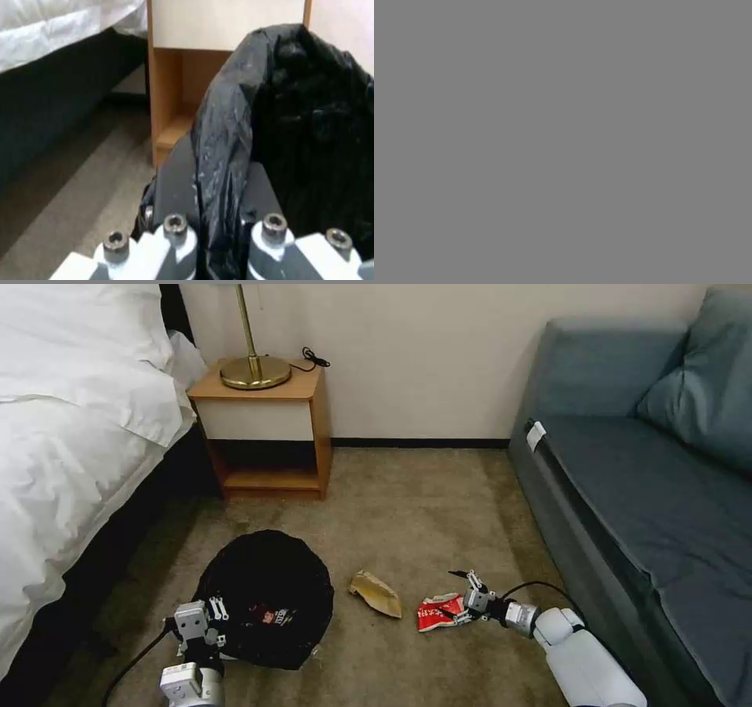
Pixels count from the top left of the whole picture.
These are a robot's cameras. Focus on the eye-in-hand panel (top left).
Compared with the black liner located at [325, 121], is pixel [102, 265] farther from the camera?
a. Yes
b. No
b. No
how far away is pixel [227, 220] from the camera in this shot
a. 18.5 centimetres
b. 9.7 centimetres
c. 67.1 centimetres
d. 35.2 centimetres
b. 9.7 centimetres
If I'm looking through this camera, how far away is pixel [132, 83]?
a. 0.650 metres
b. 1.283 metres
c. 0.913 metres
b. 1.283 metres
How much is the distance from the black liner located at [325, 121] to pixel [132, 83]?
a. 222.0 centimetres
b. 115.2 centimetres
b. 115.2 centimetres
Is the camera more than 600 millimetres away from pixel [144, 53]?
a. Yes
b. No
a. Yes
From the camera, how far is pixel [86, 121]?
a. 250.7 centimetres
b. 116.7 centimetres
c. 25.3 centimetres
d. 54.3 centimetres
b. 116.7 centimetres
